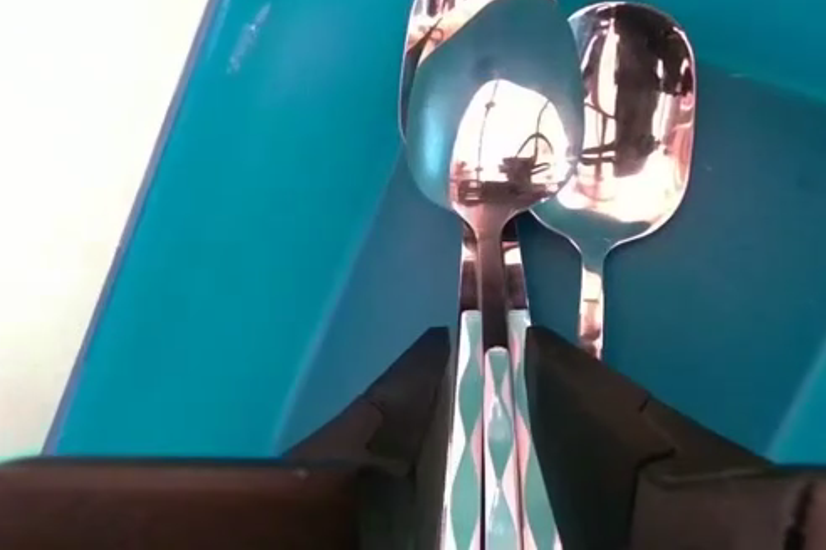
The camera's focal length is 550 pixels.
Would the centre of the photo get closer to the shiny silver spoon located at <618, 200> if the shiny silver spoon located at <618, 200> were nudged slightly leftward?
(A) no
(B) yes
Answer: B
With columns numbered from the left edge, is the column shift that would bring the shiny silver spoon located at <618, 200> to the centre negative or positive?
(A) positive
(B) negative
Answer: B
